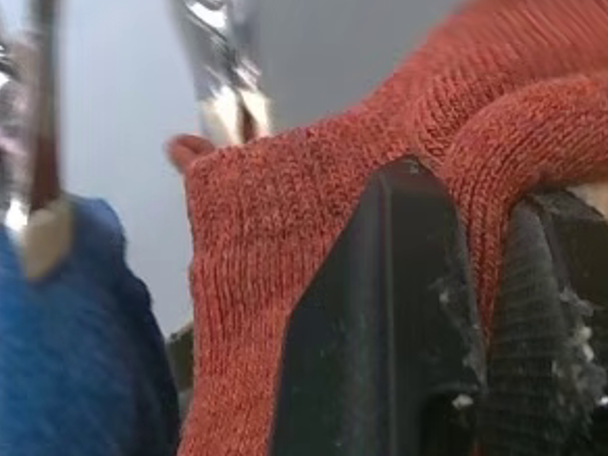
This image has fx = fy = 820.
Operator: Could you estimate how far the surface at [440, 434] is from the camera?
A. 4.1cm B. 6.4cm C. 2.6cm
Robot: B
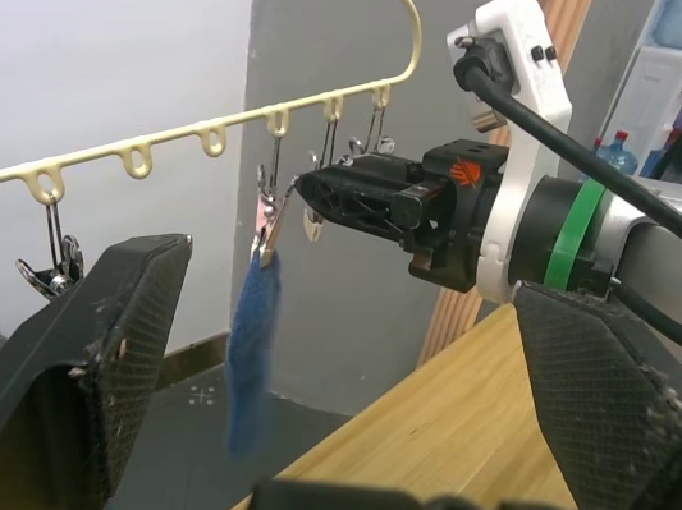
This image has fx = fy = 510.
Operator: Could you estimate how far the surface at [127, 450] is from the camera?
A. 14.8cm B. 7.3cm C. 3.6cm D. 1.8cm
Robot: B
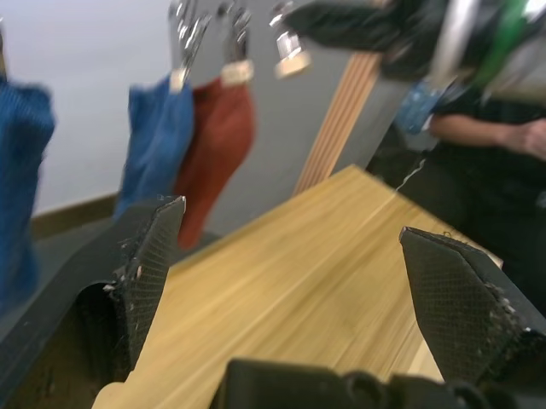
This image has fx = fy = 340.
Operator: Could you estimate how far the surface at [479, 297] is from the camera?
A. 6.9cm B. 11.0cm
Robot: A
